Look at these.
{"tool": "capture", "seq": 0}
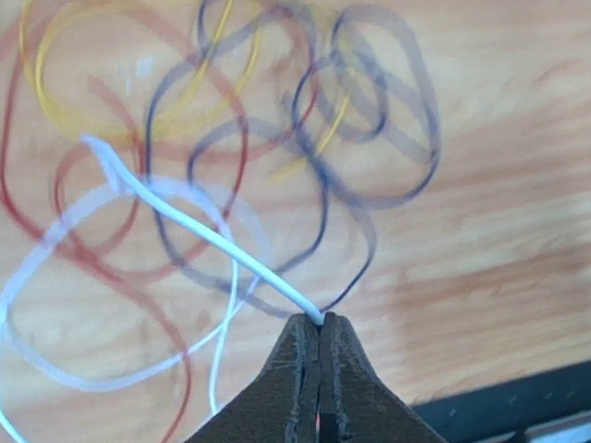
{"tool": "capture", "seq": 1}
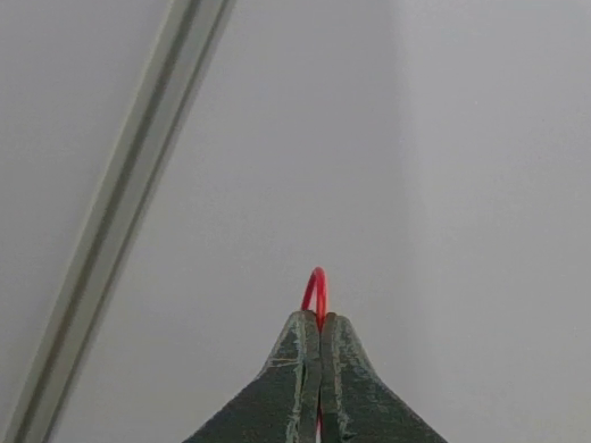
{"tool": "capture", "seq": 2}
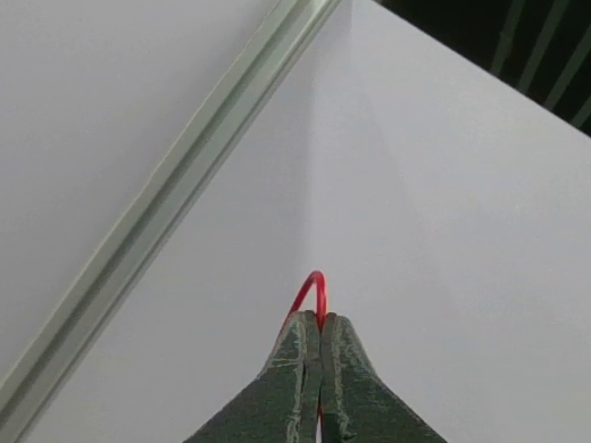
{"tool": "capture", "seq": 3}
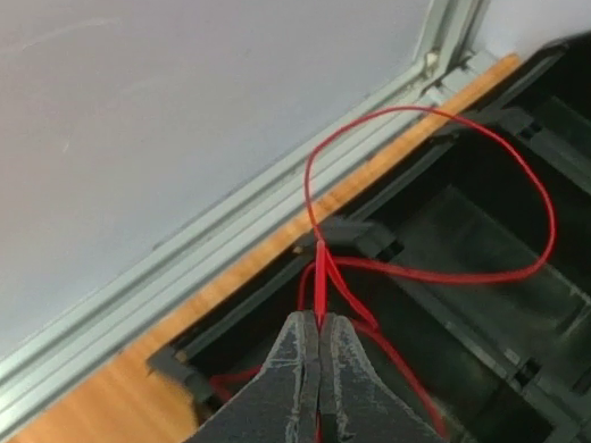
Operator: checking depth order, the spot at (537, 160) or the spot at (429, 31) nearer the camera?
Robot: The spot at (537, 160).
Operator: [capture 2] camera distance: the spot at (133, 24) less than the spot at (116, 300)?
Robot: Yep.
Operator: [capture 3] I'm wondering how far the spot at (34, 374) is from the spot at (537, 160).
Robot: 31.9 cm.
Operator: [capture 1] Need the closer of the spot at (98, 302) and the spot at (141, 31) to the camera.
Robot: The spot at (141, 31).
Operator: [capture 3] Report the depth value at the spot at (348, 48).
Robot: 50.8 cm.
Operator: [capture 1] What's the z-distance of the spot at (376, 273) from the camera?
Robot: 54.0 cm.
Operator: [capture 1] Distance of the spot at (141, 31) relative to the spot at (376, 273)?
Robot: 23.9 cm.
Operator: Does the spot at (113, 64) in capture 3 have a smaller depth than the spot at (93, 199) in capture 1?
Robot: Yep.
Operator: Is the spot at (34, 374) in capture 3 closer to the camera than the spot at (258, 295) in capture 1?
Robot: Yep.
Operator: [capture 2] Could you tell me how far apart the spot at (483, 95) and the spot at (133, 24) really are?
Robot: 28.7 cm.
